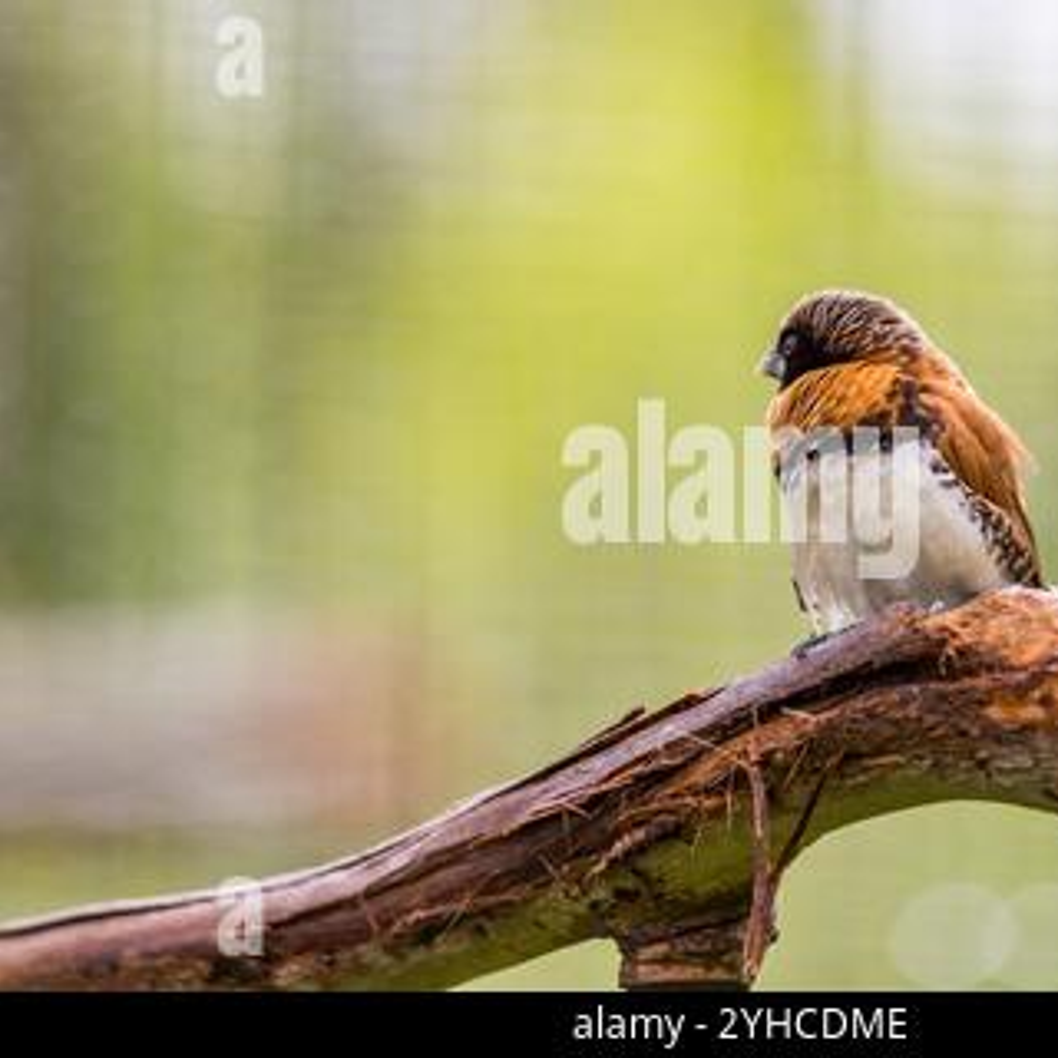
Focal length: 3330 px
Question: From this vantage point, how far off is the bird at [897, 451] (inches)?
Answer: roughly 27.4in

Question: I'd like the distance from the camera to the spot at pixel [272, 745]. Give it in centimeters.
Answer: roughly 75.5cm

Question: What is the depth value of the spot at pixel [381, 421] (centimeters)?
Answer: roughly 76.4cm

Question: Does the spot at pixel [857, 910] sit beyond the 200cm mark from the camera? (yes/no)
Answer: no

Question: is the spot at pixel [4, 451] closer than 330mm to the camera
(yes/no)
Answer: no

